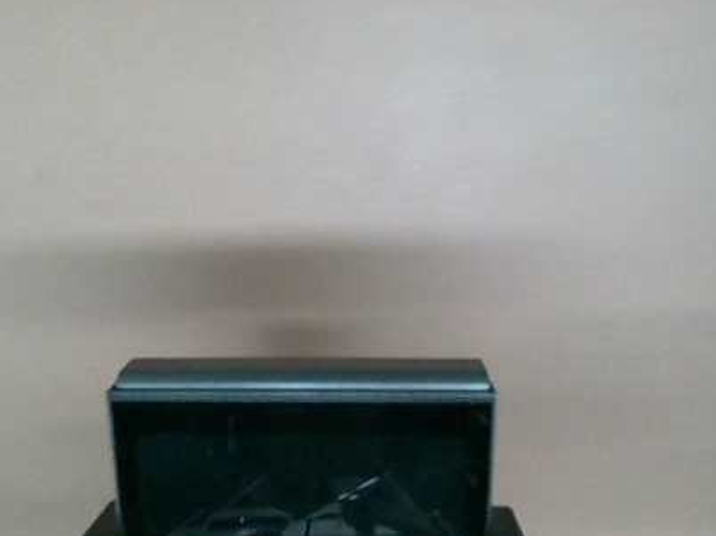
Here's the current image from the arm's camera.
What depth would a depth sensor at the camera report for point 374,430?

Estimated at 13.6 cm.

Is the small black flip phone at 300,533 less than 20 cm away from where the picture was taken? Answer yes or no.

yes

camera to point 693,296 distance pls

I'd estimate 26.7 cm.

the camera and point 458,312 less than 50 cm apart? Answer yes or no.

yes

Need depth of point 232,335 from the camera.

Around 27.1 cm.

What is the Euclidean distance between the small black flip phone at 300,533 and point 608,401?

Around 17.4 cm.

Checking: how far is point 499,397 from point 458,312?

Best guess: 3.8 cm.

